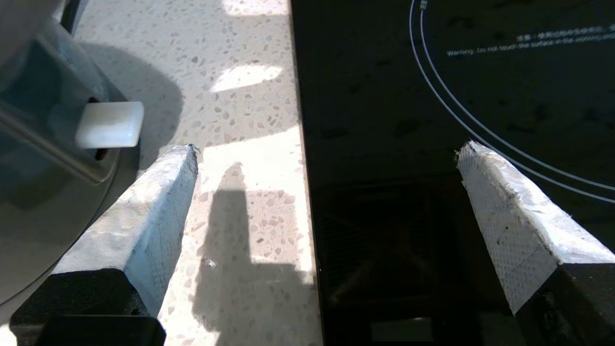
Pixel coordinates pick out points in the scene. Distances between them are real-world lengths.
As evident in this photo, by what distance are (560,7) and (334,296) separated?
19.9 centimetres

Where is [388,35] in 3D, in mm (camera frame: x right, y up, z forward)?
(44, 75, 188)

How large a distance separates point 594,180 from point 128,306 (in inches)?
7.04

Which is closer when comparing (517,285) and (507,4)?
(517,285)

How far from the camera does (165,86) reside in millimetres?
190

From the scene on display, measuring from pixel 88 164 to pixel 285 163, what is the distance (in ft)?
0.269

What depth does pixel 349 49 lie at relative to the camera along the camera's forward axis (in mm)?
185

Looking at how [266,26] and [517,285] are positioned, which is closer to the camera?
[517,285]

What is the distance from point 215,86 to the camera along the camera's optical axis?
18.9 cm

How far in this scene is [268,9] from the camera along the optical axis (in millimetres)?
210

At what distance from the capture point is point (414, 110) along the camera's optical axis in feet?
0.546

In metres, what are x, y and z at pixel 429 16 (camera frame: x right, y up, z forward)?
(0.068, 0.088, 0.193)

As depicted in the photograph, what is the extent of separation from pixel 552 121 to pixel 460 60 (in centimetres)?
5.2

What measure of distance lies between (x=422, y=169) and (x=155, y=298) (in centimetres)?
11.7

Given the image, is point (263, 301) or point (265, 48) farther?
point (265, 48)

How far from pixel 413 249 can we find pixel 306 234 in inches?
1.75

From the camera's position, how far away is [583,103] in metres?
0.165

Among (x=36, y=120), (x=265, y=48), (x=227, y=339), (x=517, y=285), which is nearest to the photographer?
(x=517, y=285)

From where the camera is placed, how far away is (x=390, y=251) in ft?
0.458

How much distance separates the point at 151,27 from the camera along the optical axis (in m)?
0.211

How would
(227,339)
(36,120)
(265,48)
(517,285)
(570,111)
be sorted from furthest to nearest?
(265,48), (570,111), (227,339), (36,120), (517,285)

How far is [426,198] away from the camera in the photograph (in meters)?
0.148

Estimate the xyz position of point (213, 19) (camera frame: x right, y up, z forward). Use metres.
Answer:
(-0.058, 0.095, 0.211)
